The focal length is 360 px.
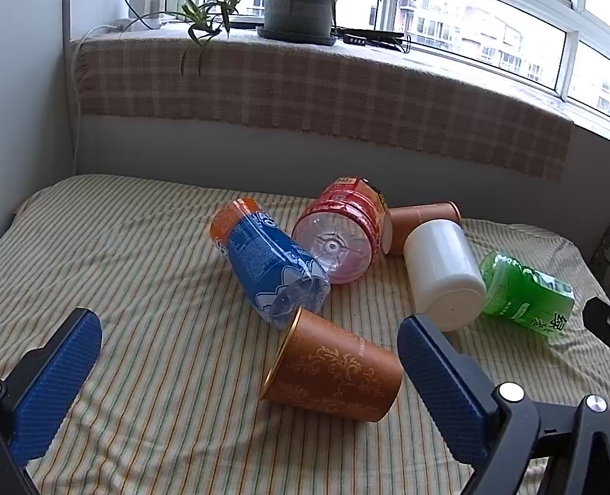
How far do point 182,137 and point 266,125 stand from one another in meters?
0.14

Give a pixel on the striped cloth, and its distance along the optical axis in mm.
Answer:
[128, 368], 242 mm

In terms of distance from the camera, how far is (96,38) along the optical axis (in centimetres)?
44.4

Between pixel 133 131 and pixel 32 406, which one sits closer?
pixel 32 406

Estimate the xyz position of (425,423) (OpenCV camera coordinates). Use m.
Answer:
(0.100, 0.139, 0.250)

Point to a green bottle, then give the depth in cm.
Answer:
(528, 292), 32.1 cm

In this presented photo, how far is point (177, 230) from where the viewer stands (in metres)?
0.39

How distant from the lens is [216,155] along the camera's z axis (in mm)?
557

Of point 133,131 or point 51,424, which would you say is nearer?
point 51,424

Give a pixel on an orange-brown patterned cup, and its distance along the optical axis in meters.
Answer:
(333, 374), 0.215 meters

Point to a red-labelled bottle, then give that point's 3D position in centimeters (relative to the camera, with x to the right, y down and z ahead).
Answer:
(341, 237), at (3.4, -0.9, 32.9)

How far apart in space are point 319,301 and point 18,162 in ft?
1.51

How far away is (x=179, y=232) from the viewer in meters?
0.39

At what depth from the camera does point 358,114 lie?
1.731 feet

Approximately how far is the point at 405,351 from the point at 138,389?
20.6 cm

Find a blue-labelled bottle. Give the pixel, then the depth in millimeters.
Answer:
(268,269), 284 millimeters

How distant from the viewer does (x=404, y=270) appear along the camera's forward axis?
0.40 meters

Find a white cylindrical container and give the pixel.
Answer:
(443, 275)

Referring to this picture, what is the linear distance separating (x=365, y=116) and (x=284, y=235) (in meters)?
0.31

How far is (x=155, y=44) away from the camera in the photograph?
1.460 feet

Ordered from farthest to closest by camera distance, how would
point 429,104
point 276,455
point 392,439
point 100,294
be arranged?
point 429,104, point 100,294, point 392,439, point 276,455

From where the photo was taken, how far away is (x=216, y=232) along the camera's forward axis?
345 mm

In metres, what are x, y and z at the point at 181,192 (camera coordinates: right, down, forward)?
(-0.164, -0.073, 0.457)
